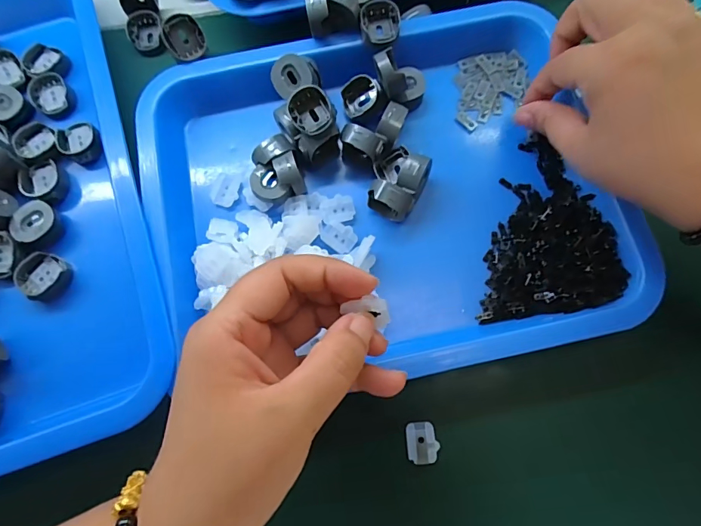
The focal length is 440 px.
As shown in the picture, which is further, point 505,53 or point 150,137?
point 505,53

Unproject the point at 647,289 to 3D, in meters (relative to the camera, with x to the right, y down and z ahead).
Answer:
(0.164, 0.014, 0.243)

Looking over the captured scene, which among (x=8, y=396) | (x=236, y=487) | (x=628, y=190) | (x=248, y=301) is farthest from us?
(x=8, y=396)

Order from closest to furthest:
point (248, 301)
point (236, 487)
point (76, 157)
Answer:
1. point (236, 487)
2. point (248, 301)
3. point (76, 157)

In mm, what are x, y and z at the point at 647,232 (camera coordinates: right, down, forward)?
(169, -17, 250)

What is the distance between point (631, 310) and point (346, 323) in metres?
0.165

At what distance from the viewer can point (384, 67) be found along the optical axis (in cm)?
26.7

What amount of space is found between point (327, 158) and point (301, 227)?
0.060 m

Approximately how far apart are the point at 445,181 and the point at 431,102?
6.0cm

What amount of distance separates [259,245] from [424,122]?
14.2 centimetres

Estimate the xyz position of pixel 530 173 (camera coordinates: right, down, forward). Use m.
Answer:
(0.119, -0.059, 0.291)

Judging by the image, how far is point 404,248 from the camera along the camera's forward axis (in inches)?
11.15

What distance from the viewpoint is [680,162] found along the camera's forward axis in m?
0.200

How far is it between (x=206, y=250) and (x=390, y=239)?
0.114 m

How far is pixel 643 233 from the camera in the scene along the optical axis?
0.822ft

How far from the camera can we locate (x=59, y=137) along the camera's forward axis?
0.298 m

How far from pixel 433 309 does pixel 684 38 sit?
180mm

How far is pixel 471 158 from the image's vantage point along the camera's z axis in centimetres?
29.5

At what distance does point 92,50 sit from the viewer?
11.45 inches

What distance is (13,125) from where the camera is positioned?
0.300m

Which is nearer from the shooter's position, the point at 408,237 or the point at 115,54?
the point at 408,237

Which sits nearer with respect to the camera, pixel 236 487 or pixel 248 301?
pixel 236 487

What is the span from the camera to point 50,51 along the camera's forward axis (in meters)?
0.318
